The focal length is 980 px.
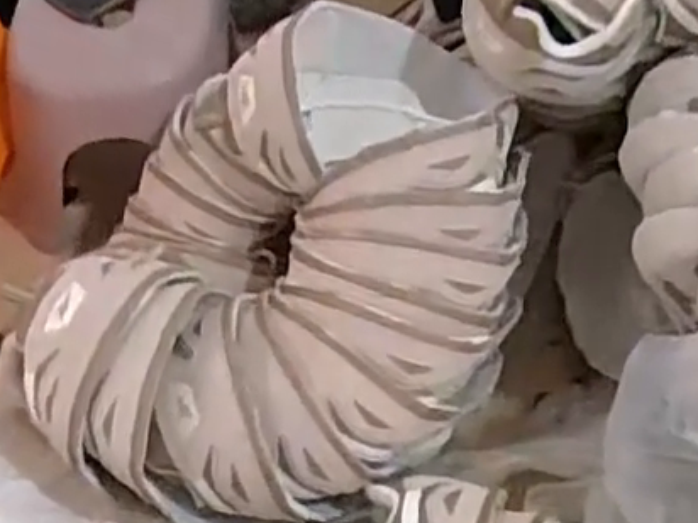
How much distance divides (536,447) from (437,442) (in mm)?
71

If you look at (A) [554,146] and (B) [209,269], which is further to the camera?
(A) [554,146]

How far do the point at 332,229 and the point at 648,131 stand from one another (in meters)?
0.236

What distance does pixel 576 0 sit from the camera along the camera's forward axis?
28.86 inches

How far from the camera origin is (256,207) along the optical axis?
30.70 inches

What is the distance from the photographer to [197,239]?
0.788 m

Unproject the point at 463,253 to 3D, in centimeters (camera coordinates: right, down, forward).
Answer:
(7.8, -0.6, 67.2)

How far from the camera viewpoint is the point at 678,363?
0.613 meters

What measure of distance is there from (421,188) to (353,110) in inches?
6.18

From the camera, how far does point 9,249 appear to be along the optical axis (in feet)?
3.092

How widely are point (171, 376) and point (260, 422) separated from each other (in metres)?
0.070

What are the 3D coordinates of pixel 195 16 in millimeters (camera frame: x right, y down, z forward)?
(-157, -252, 997)

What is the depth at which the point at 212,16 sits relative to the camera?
100.6 cm

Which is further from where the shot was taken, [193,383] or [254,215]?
[254,215]

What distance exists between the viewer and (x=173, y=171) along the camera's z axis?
821mm

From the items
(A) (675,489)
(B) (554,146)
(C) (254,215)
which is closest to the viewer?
(A) (675,489)

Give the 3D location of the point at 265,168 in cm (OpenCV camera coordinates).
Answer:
(-6.5, -7.2, 74.9)

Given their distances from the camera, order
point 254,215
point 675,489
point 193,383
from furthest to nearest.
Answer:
point 254,215 > point 193,383 > point 675,489

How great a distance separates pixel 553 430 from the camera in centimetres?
79.2

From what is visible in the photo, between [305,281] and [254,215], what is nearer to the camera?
[305,281]

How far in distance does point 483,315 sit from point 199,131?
11.29 inches

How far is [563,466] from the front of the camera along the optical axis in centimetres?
70.9

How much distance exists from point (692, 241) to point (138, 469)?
40.8cm
